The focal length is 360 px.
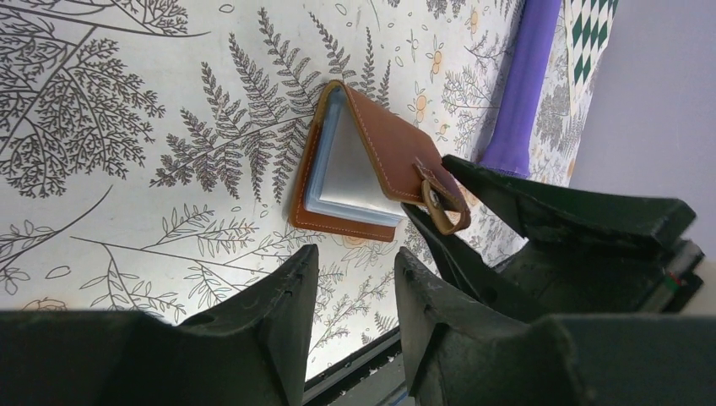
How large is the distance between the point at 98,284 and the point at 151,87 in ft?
0.26

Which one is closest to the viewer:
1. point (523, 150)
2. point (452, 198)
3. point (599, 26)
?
point (452, 198)

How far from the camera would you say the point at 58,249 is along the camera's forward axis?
0.13 meters

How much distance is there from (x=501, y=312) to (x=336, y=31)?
164 mm

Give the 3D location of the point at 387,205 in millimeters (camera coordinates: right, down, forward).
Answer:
(19, -1, 250)

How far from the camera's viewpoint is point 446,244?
194 millimetres

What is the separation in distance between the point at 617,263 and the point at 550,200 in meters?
0.04

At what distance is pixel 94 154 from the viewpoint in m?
0.13

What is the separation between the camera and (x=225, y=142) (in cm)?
16.4

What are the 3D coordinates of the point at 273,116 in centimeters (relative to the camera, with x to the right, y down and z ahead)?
(-4.3, -4.5, 17.9)

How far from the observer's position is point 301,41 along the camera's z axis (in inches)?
7.09

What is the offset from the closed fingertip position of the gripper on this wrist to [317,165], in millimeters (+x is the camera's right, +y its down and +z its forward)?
(-21, -42, 51)

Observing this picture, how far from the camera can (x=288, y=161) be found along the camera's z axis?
0.19 m

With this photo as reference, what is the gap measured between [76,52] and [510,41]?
36.1cm

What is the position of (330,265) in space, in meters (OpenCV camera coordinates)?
(-0.019, 0.038, 0.241)

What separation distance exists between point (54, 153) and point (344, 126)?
13.0 centimetres

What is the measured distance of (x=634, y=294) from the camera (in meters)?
0.14

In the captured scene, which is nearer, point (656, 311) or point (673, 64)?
point (656, 311)

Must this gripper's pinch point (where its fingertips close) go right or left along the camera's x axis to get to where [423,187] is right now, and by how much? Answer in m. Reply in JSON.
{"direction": "right", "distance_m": 0.035}

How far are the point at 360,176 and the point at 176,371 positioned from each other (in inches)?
7.38

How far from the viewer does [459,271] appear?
0.19m

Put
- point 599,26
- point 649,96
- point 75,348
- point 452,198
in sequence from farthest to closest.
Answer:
1. point 649,96
2. point 599,26
3. point 452,198
4. point 75,348

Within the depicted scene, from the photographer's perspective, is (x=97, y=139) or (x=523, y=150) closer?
(x=97, y=139)

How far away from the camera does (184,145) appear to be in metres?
0.15

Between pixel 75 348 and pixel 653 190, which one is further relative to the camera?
pixel 653 190

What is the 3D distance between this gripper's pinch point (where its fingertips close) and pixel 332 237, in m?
0.09

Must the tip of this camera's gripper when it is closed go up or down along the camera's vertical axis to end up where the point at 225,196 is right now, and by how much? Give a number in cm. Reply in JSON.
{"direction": "up", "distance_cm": 2.3}
